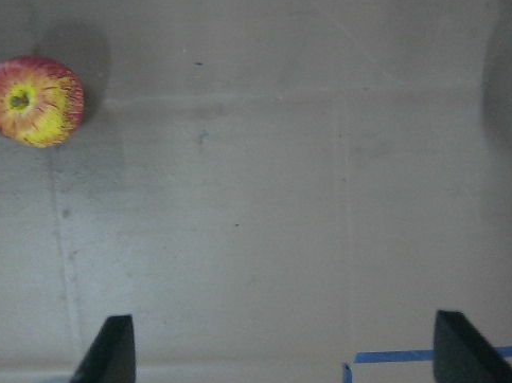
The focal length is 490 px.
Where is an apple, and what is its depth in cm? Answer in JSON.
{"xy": [32, 94], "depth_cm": 35.4}
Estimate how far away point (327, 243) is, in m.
0.426
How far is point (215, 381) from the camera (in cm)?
44.5
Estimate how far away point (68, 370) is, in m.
0.445
